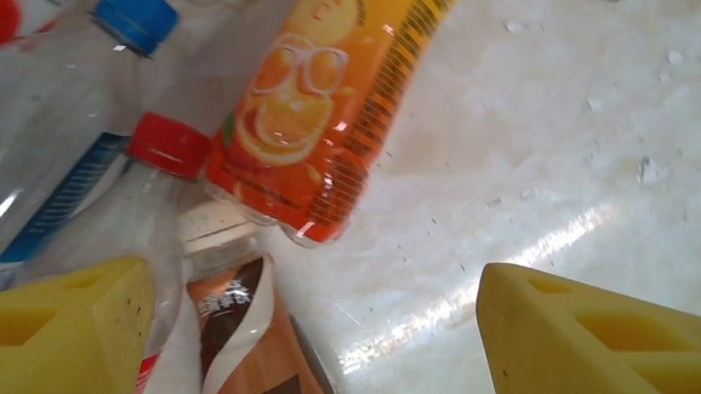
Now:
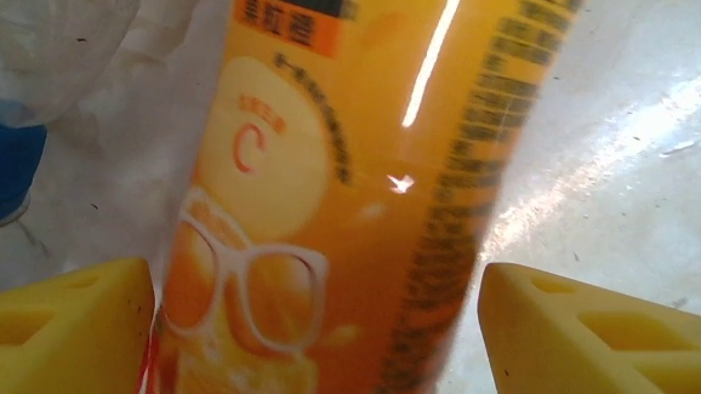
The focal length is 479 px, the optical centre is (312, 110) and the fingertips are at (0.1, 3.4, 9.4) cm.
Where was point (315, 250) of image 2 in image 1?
[344, 51]
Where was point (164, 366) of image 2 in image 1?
[247, 115]
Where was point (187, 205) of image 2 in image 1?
[278, 41]
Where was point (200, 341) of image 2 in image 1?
[278, 91]
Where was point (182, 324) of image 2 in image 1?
[267, 87]
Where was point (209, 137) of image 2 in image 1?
[298, 10]
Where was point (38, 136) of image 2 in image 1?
[172, 20]
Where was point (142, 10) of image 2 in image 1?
out of view
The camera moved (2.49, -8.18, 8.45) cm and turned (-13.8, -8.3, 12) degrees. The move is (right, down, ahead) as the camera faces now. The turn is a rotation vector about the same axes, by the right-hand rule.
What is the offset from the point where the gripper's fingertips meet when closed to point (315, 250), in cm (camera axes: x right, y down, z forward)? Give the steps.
In image 1: (344, 51)
Lens distortion: small
With the camera's turn undone = (344, 51) rotated by (13.8, 8.3, -12) degrees = (392, -88)
Shift in y = -88 − 250 = -338 px
Pixels from centre = -88 − 110 = -198 px
Depth = (focal length × move down − pixels from centre × move ahead) / shift = (479 × (-8.18) − (-198) × 8.45) / (-338) = (-3918.22 − (-1673.1)) / (-338) = -2245.12 / (-338) = 6.6 cm
Right of the camera = (x − centre x) × depth / focal length = (315 − 312) × 6.6 / 479 = 0.0 cm
Down from the camera = (y − centre y) × depth / focal length = (250 − 110) × 6.6 / 479 = 1.9 cm
From the fingertips = (right, down, depth) − fingertips = (0.0, 1.9, 6.6) − (0.1, 3.4, 9.4) = (-0.1, -1.5, -2.8) cm
Between the fingers? no
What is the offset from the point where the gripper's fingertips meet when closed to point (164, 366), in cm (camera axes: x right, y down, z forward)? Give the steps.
In image 1: (247, 115)
Lens distortion: small
With the camera's turn undone = (247, 115) rotated by (13.8, 8.3, -12) degrees = (306, 5)
Shift in y = 5 − 366 = -361 px
Pixels from centre = 5 − 110 = -105 px
Depth = (focal length × move down − pixels from centre × move ahead) / shift = (479 × (-8.18) − (-105) × 8.45) / (-361) = (-3918.22 − (-887.25)) / (-361) = -3030.97 / (-361) = 8.4 cm
Right of the camera = (x − centre x) × depth / focal length = (164 − 312) × 8.4 / 479 = -2.6 cm
Down from the camera = (y − centre y) × depth / focal length = (366 − 110) × 8.4 / 479 = 4.5 cm
From the fingertips = (right, down, depth) − fingertips = (-2.6, 4.5, 8.4) − (0.1, 3.4, 9.4) = (-2.7, 1.1, -1.0) cm
Between the fingers? maybe
